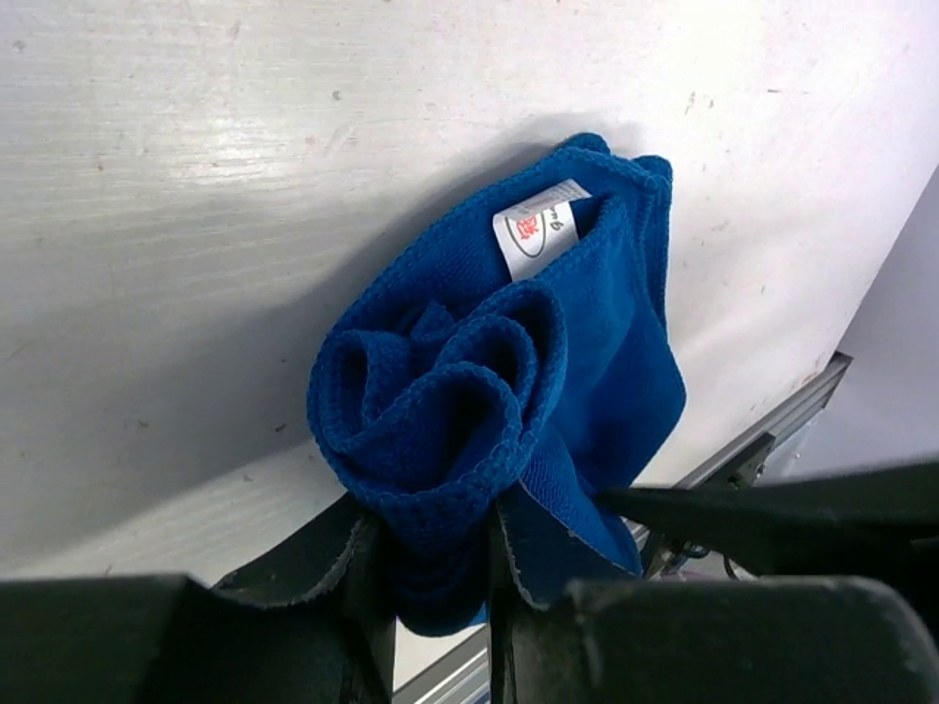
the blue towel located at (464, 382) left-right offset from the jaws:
right 0.5 cm
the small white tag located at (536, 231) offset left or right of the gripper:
right 2.3 cm
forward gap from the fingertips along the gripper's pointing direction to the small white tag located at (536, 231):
4.4 cm
